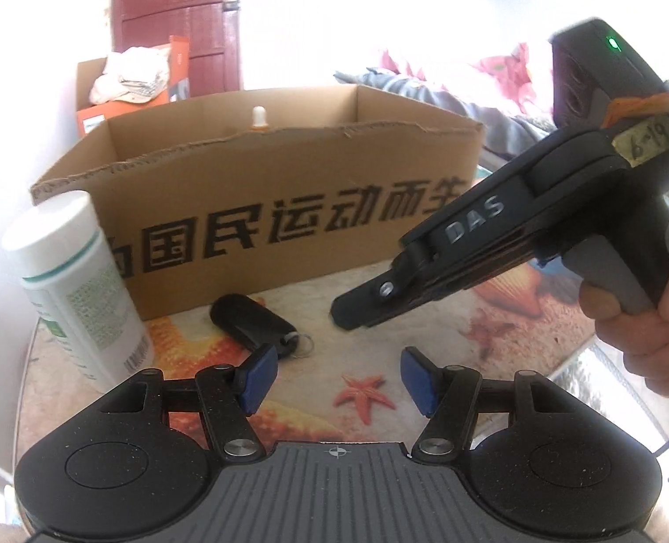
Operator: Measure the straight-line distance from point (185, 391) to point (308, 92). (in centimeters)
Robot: approximately 34.5 cm
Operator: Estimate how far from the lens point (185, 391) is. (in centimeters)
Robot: approximately 8.7 cm
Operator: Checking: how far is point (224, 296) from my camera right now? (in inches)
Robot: approximately 7.7 in
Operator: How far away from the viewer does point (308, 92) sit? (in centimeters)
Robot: approximately 33.5 cm
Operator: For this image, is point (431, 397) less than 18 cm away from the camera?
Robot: yep
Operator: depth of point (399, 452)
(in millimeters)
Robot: approximately 60 mm
